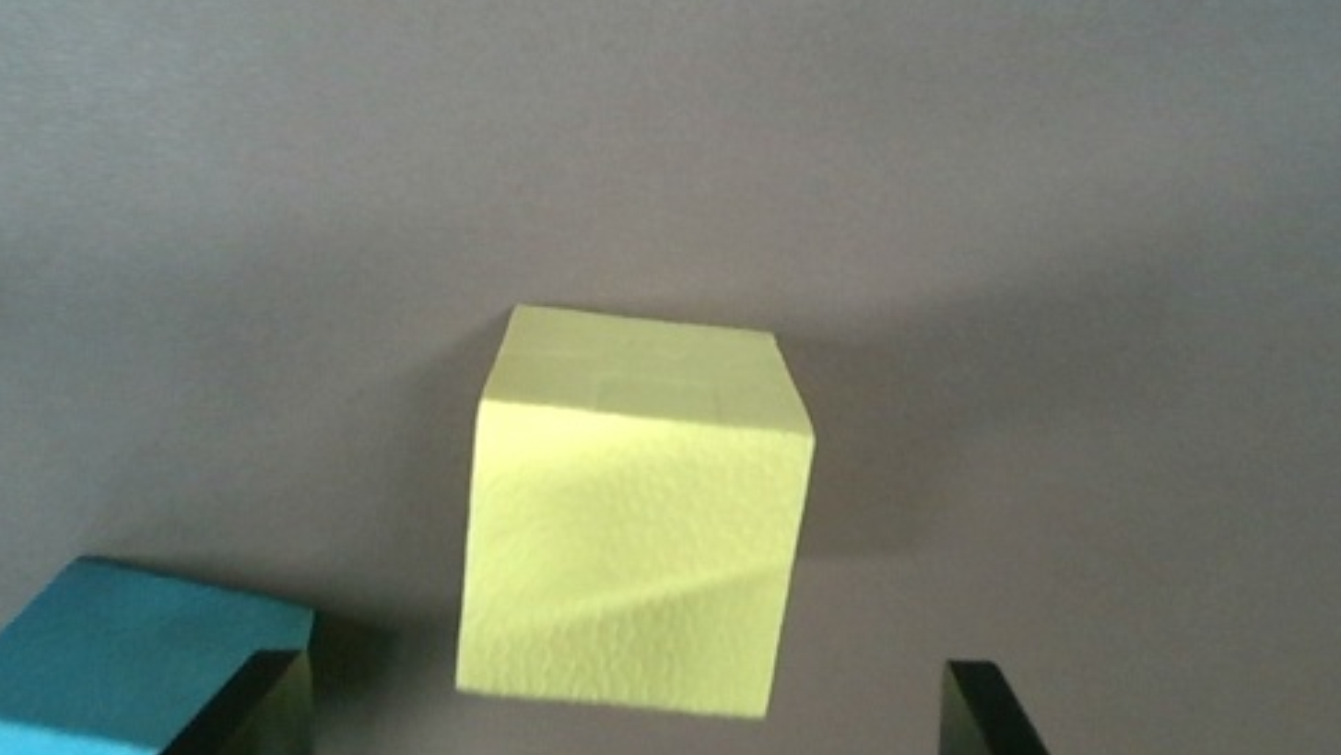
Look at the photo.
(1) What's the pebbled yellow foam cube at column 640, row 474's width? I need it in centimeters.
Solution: 6.0 centimeters
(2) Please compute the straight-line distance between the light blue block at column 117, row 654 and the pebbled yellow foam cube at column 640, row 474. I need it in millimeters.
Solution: 131 millimeters
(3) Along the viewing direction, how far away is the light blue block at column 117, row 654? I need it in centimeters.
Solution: 23.3 centimeters
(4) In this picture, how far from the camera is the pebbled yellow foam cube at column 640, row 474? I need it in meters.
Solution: 0.194 meters
